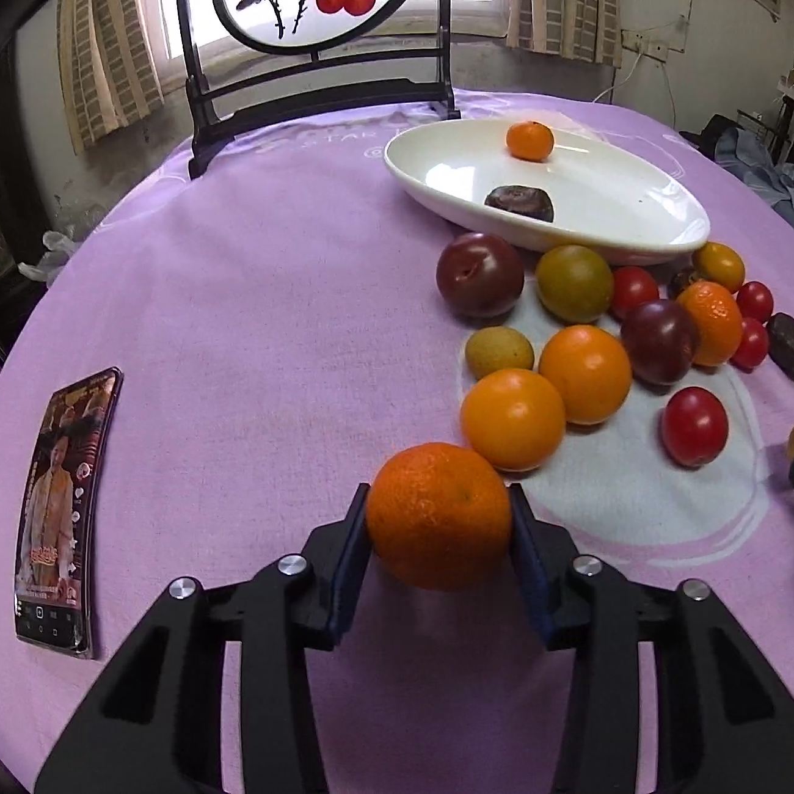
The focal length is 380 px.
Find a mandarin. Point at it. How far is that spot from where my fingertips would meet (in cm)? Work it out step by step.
Where the fingertips would meet: pixel (437, 500), depth ≈ 13.1 cm
Mandarin: pixel (438, 517), depth ≈ 8.9 cm
Ahead = object depth - fingertip depth = 8.9 - 13.1 = -4.2 cm
Right of the fingertips ≈ 0.0 cm
Down from the fingertips ≈ -0.7 cm
Straight-line distance = √(ahead² + right² + down²) = √((-4.2)² + 0.0² + (-0.7)²) = 4.3 cm
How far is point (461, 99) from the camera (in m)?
0.46
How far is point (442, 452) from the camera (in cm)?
10.1
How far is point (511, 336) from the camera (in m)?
0.14
